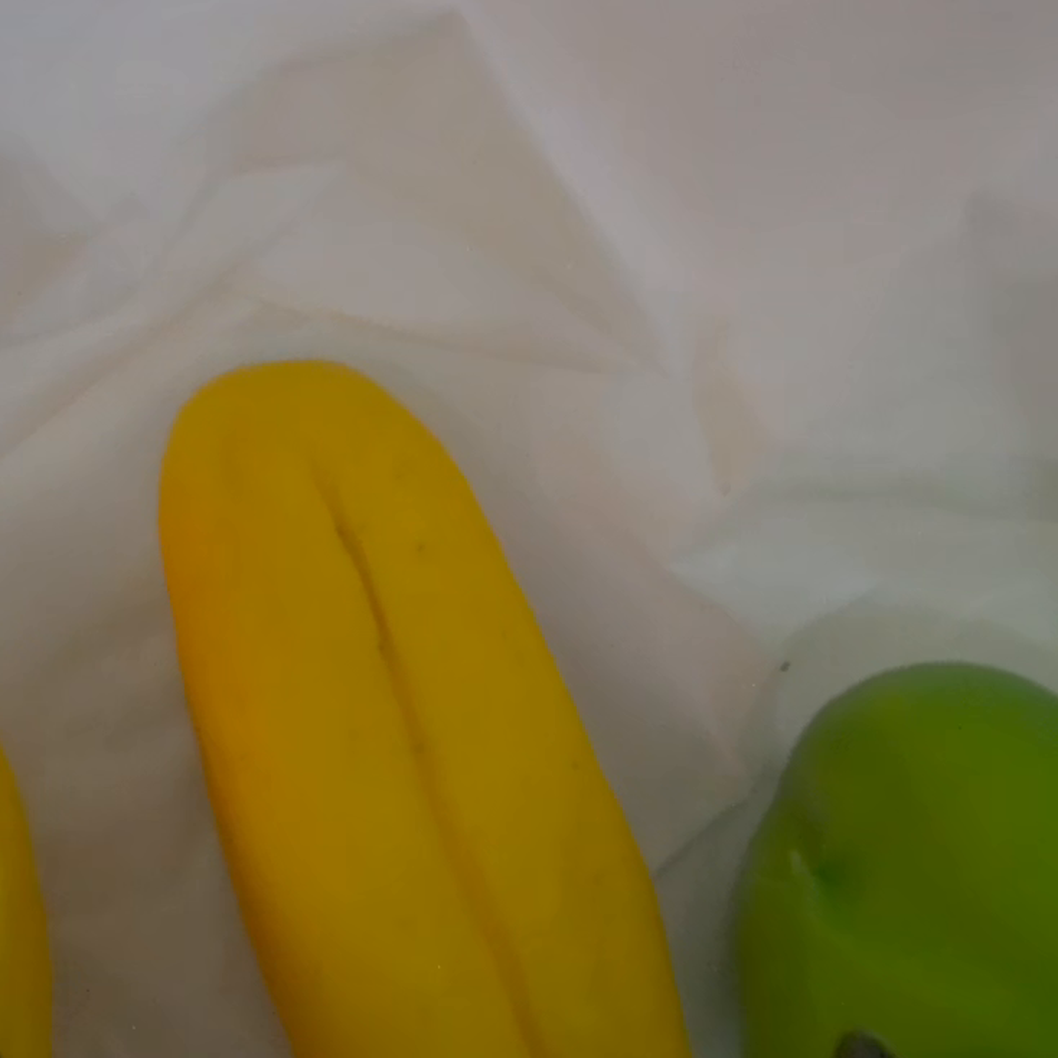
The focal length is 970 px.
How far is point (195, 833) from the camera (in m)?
0.15
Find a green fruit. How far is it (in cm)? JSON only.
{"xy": [1029, 892], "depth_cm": 10.6}
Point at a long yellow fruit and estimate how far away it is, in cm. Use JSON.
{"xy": [433, 856], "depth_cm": 11.2}
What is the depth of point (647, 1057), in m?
0.11
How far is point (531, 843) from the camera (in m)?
0.12
